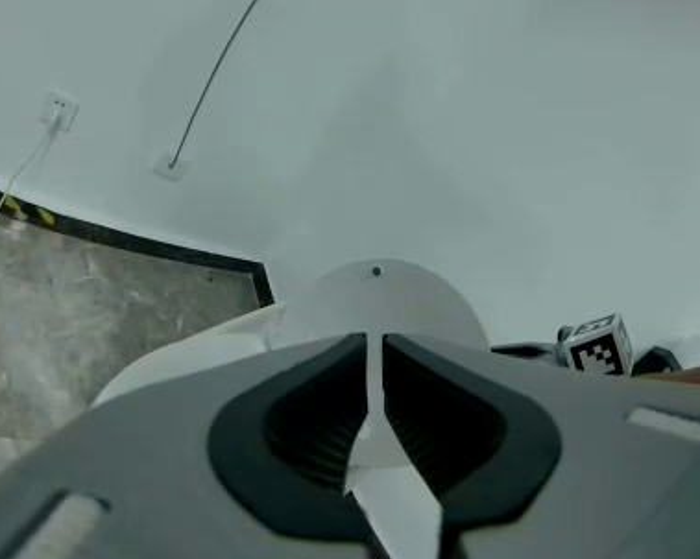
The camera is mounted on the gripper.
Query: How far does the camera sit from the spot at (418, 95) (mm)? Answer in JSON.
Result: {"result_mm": 827}
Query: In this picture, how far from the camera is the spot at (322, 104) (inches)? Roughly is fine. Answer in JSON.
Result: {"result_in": 29}
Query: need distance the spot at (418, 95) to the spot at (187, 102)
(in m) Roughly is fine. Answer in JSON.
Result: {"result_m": 0.76}
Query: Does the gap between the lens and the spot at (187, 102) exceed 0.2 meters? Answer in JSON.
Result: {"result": true}
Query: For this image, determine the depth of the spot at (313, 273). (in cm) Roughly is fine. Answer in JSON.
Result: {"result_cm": 116}
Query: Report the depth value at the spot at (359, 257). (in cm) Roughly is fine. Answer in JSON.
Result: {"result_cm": 102}
